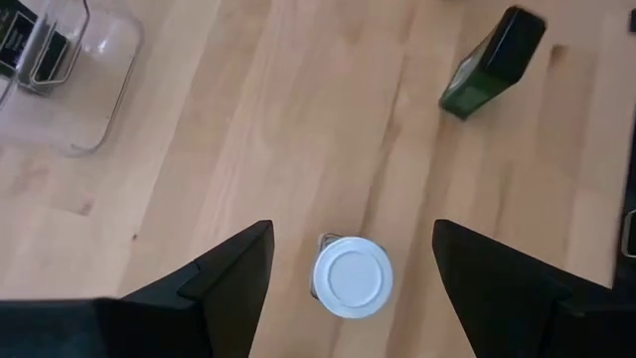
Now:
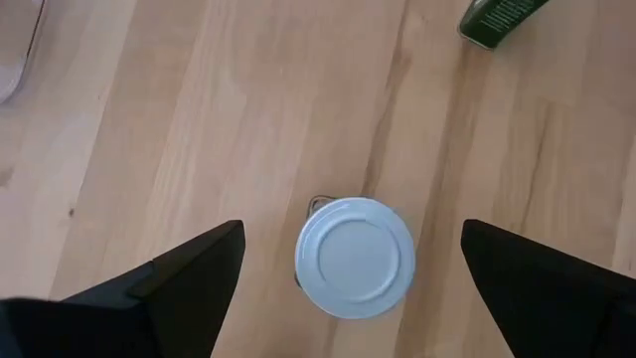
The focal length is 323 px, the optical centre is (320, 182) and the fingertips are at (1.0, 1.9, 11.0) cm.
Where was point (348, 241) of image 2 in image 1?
[349, 265]
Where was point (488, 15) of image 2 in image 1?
[460, 97]
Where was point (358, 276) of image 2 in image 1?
[355, 289]
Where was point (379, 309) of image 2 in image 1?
[370, 311]
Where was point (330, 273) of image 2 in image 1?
[336, 287]
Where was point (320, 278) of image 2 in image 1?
[330, 290]
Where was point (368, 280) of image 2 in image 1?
[362, 292]
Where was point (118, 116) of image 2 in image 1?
[174, 164]
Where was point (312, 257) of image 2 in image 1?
[324, 276]
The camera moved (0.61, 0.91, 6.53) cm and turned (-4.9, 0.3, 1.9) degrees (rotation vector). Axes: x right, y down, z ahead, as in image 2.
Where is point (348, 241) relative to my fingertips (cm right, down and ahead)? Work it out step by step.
Match in image 1: (349, 265)
Lens distortion: small
With the camera's turn undone = (349, 265) rotated by (4.9, -0.3, -1.9) degrees = (349, 235)
Shift in y = 235 - 241 = -6 px, too small to triangulate
Depth by eye ≈ 11.6 cm
Right of the camera = (x - centre x) · depth / focal length = (348 - 320) · 11.6 / 323 = 1.0 cm
Down from the camera = (y - centre y) · depth / focal length = (241 - 182) · 11.6 / 323 = 2.1 cm
From the fingertips = (right, down, depth) - fingertips = (1.0, 2.1, 11.6) - (1.0, 1.9, 11.0) = (0.0, 0.2, 0.6) cm
Between the fingers? maybe
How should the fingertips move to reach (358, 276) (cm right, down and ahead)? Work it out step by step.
Match in image 1: (355, 289)
Lens distortion: small
With the camera's turn undone = (355, 289) rotated by (4.9, -0.3, -1.9) degrees = (355, 258)
Shift in y = 258 - 276 = -18 px
Pixels from centre = 258 - 182 = 76 px
Depth = (focal length · move down - pixels from centre · move ahead) / shift = (323 · 0.91 - 76 · 6.53) / (-18) = (293.93 - 496.28) / (-18) = -202.35 / (-18) = 11.2 cm
Right of the camera = (x - centre x) · depth / focal length = (358 - 320) · 11.2 / 323 = 1.3 cm
Down from the camera = (y - centre y) · depth / focal length = (276 - 182) · 11.2 / 323 = 3.3 cm
From the fingertips = (right, down, depth) - fingertips = (1.3, 3.3, 11.2) - (1.0, 1.9, 11.0) = (0.3, 1.4, 0.2) cm
Between the fingers? maybe
